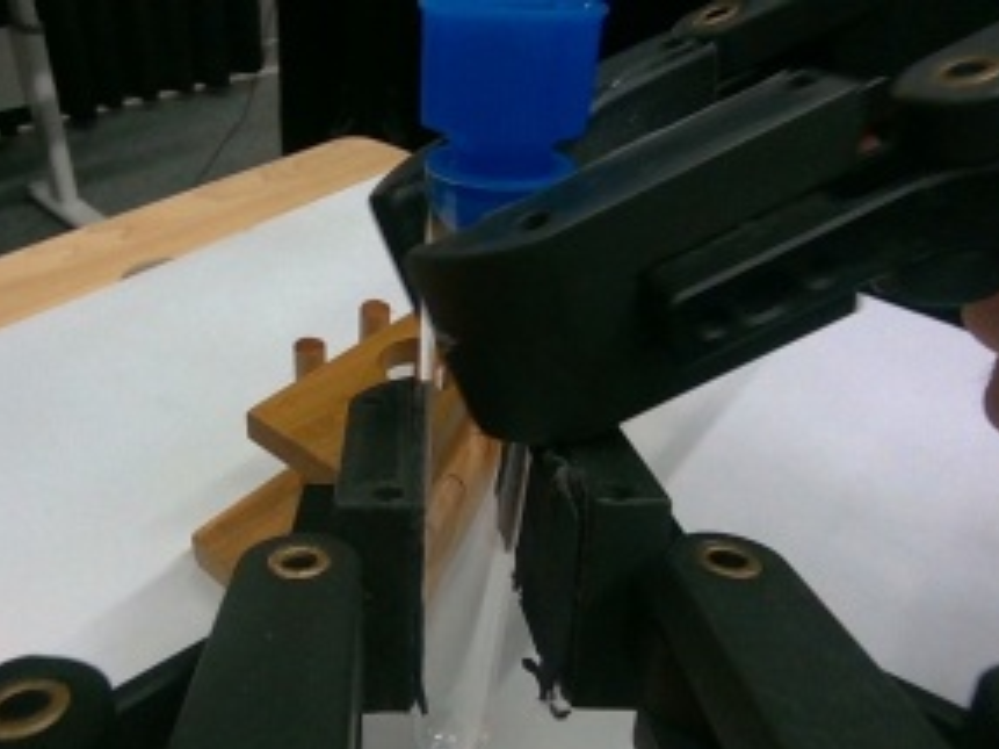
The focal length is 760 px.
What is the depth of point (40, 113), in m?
1.545
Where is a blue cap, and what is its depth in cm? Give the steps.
Location: (506, 47)
Edge pixels: (422, 113), (586, 113)
Span in the image = 586 - 422 = 164 px
Physical span: about 1.2 cm
Depth = focal length * physical span / span in the image = 760 * 1.2 / 164 = 5.6 cm
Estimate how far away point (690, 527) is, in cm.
28.0
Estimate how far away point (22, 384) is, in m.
0.317
